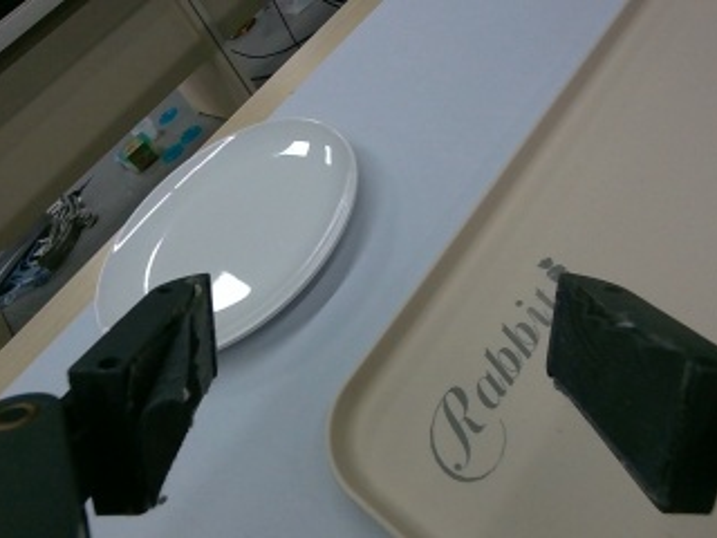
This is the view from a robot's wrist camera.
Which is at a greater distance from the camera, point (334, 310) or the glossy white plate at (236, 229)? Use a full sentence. Between point (334, 310) and the glossy white plate at (236, 229), the one lying at greater depth is the glossy white plate at (236, 229).
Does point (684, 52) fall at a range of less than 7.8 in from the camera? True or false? False.
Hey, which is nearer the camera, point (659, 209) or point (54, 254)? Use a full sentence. When point (659, 209) and point (54, 254) are compared by distance to the camera, the closer is point (659, 209).
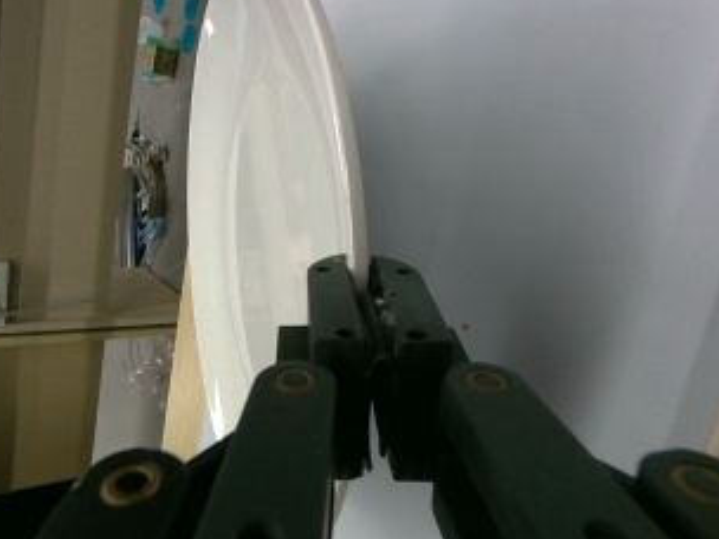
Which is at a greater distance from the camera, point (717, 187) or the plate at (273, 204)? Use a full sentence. Between point (717, 187) and the plate at (273, 204), the one lying at greater depth is the plate at (273, 204).
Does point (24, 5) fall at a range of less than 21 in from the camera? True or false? False.
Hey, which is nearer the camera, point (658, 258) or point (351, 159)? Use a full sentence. When point (658, 258) and point (351, 159) are compared by distance to the camera, the closer is point (351, 159).
